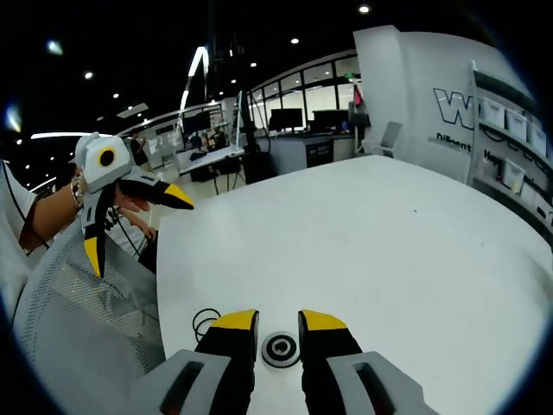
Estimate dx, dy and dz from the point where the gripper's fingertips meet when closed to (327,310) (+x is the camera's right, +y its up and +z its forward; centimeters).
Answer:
(5.7, -5.4, 8.2)

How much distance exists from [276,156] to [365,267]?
2209 millimetres

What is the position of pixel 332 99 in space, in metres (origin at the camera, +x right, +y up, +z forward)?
(0.943, 2.124, 2.641)

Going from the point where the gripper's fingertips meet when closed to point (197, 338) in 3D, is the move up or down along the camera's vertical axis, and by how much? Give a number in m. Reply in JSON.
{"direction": "down", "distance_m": 0.091}

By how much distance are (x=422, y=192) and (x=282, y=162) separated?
1924mm

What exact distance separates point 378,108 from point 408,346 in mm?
2228

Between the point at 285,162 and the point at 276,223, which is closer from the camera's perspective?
the point at 276,223

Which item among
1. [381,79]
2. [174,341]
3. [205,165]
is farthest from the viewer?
[381,79]

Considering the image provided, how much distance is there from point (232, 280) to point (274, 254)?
0.275 feet

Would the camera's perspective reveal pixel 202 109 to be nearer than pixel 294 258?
No

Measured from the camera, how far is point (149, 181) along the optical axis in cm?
20.5

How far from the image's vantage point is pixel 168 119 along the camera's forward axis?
3.417 m

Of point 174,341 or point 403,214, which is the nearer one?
point 174,341

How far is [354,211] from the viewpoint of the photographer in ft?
1.308

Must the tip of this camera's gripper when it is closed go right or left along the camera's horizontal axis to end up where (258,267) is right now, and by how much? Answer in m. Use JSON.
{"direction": "left", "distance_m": 0.037}

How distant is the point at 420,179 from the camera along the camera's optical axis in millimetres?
535

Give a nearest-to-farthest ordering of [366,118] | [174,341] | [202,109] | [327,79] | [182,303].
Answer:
[174,341] → [182,303] → [366,118] → [327,79] → [202,109]

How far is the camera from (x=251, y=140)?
2.282 feet

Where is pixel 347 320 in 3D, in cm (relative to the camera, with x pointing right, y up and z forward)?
(8.5, -12.4, 19.0)

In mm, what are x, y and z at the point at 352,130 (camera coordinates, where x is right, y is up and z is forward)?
(938, 1137, 1988)

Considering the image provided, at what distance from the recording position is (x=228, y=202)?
1.696 feet

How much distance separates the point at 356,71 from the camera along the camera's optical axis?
2.094 meters

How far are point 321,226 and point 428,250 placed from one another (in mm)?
225

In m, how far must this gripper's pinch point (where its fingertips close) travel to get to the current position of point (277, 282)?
0.136

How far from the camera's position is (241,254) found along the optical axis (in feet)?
1.049

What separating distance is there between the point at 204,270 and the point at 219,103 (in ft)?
15.386

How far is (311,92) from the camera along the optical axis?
9.581 ft
